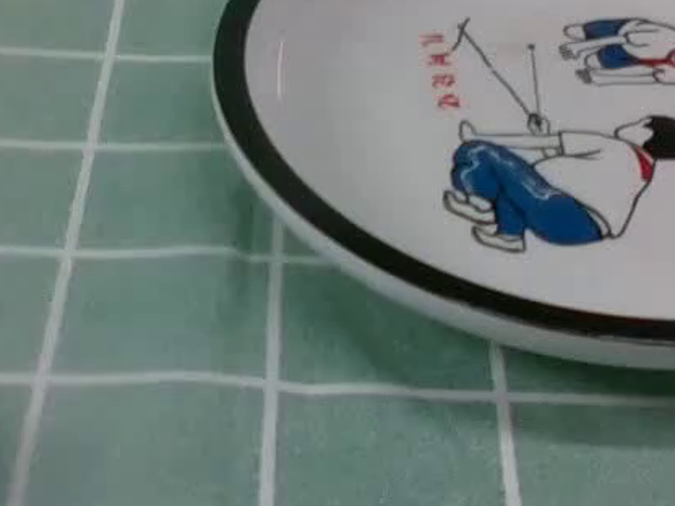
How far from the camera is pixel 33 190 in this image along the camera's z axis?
35.1 centimetres

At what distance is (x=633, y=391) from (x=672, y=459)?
0.019 metres

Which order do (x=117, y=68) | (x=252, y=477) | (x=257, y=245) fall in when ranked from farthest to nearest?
(x=117, y=68) > (x=257, y=245) > (x=252, y=477)

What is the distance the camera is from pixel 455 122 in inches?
14.63

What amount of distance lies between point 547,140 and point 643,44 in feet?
0.177

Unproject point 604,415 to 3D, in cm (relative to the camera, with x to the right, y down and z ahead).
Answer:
(5.6, 3.4, 30.8)

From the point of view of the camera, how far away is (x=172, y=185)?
35.4 centimetres

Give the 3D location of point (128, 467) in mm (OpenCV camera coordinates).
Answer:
(-41, 42, 290)

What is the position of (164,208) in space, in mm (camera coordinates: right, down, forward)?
(-41, -11, 348)

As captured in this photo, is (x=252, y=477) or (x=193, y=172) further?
(x=193, y=172)

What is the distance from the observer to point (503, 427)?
0.996 ft

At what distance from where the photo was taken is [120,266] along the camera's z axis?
1.092 feet

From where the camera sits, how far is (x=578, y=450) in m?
0.300

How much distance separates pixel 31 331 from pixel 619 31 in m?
0.187

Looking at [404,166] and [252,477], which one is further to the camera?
[404,166]

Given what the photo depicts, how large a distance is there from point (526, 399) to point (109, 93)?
142 mm

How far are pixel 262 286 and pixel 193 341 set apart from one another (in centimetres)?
2.3

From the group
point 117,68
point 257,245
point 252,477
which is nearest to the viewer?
point 252,477

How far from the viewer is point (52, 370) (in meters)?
0.308

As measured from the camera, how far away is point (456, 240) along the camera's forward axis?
0.338 metres

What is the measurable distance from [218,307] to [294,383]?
2.8cm

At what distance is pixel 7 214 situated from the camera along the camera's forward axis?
34.5 cm
